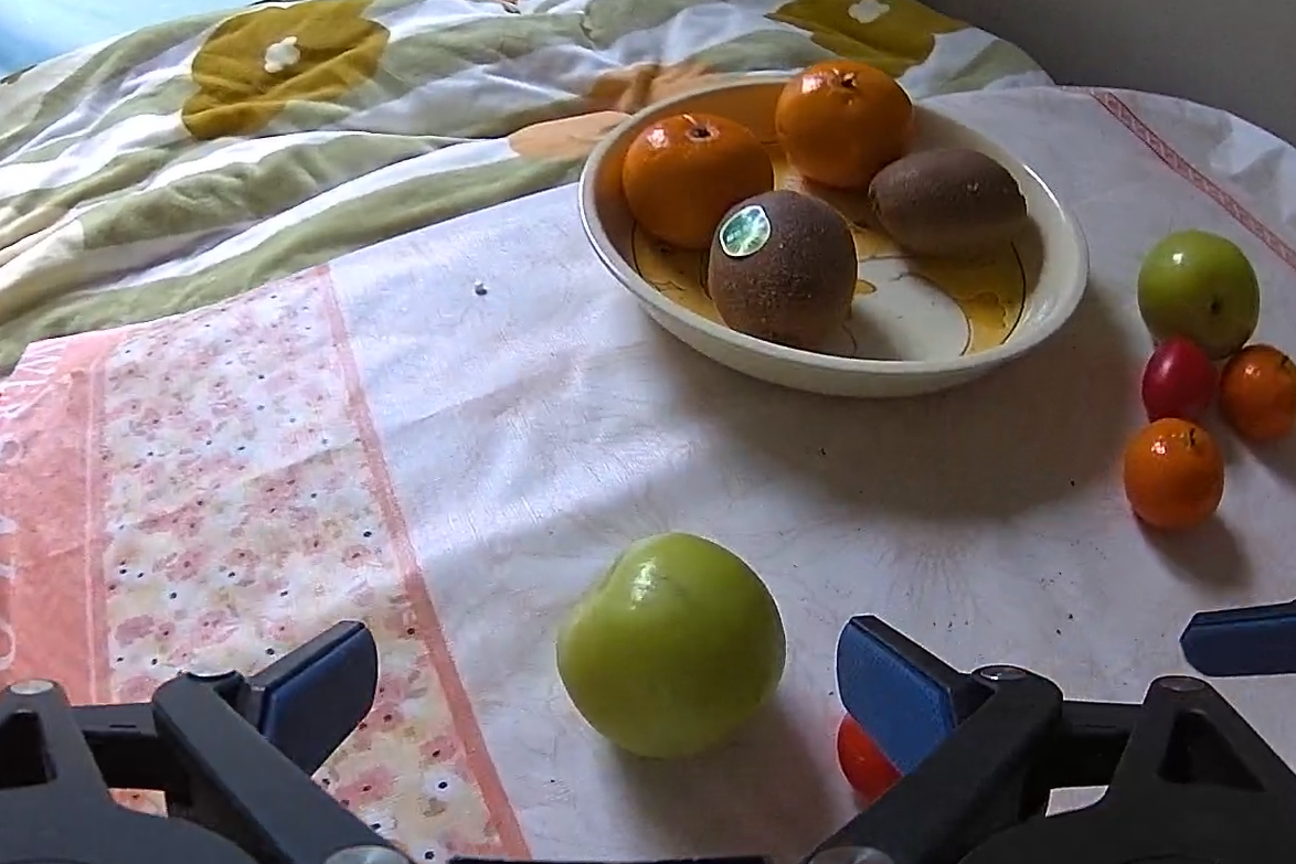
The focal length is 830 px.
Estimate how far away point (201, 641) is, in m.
0.227
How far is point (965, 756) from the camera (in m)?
0.079
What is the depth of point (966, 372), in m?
0.236
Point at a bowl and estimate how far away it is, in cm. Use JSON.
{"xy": [931, 323], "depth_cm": 29.0}
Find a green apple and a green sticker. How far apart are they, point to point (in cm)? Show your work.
Green apple: at (673, 647), depth ≈ 17.6 cm
Green sticker: at (746, 228), depth ≈ 26.6 cm
Difference across the image ≈ 12.0 cm
Depth difference = 26.6 - 17.6 = 9.0 cm
Total distance = √(difference across the image² + depth difference²) = √(12.0² + 9.0²) = 15.0 cm
